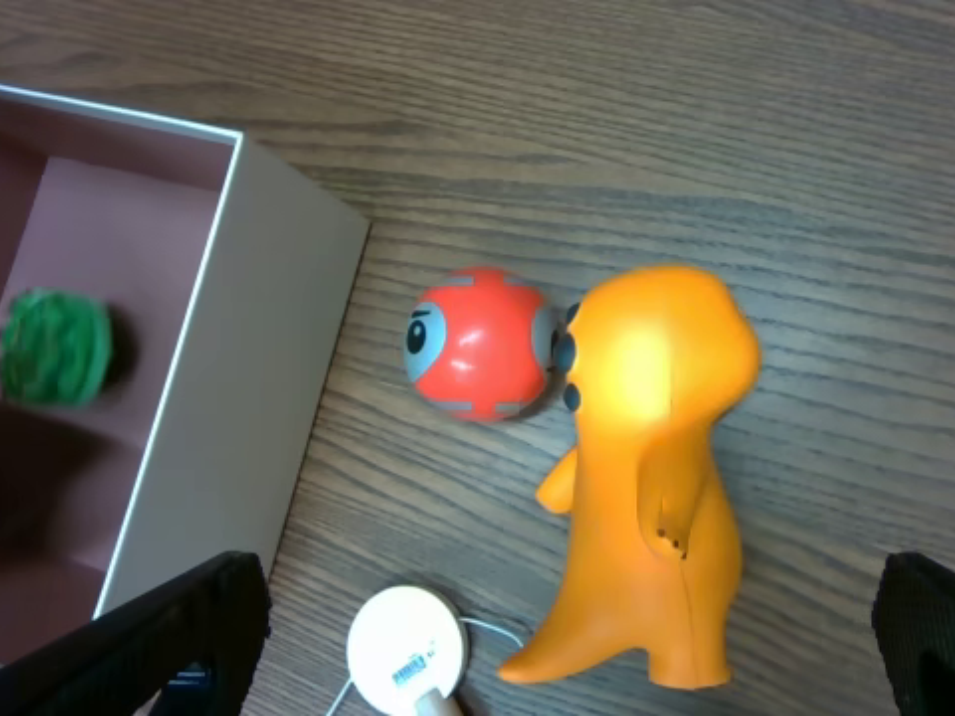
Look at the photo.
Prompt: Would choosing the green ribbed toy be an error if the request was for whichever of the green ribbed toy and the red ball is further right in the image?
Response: yes

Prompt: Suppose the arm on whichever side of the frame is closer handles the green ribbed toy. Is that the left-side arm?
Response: yes

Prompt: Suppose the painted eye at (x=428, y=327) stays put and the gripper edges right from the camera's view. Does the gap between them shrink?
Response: no

